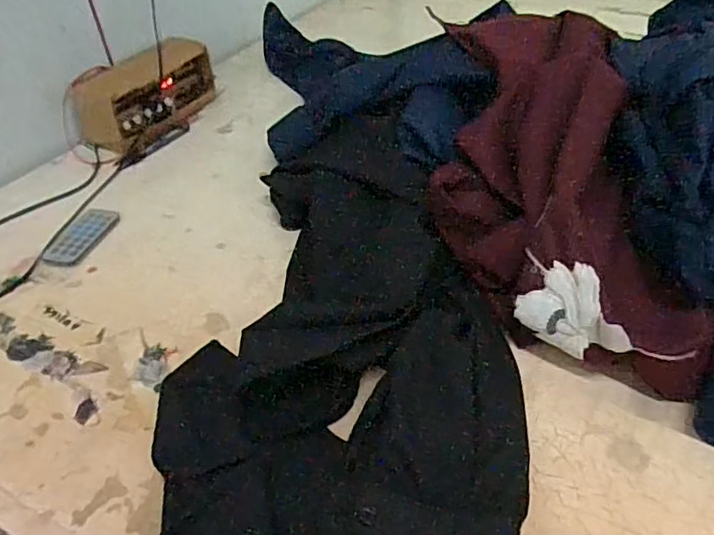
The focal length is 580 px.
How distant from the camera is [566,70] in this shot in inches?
20.15

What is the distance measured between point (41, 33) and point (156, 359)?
1.483ft

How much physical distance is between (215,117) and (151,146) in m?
0.092

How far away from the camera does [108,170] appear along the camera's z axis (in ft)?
2.281

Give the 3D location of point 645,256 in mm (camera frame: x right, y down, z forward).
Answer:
(212, -8, 425)

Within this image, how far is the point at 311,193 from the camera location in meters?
0.574

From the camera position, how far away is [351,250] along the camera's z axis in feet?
1.706

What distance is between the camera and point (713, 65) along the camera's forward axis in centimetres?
45.7

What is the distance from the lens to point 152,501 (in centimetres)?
38.8

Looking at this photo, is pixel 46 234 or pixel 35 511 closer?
pixel 35 511

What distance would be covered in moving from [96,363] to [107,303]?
0.071 metres

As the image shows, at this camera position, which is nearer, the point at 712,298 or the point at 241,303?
the point at 712,298

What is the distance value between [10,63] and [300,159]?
36.4 centimetres

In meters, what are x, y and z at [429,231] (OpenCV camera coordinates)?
(0.063, -0.032, 0.501)

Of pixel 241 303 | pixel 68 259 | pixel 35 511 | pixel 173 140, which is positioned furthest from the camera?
pixel 173 140

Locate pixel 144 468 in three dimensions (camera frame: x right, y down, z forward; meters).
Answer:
(-0.149, 0.141, 0.405)

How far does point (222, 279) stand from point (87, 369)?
0.140 meters

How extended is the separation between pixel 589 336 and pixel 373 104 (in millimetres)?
317

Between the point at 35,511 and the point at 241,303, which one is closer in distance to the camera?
the point at 35,511

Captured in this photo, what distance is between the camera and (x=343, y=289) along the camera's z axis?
49.3 centimetres

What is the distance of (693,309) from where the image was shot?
0.413m

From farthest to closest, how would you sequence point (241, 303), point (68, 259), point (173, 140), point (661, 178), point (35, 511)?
1. point (173, 140)
2. point (68, 259)
3. point (241, 303)
4. point (661, 178)
5. point (35, 511)

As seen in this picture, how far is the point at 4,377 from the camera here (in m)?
0.471
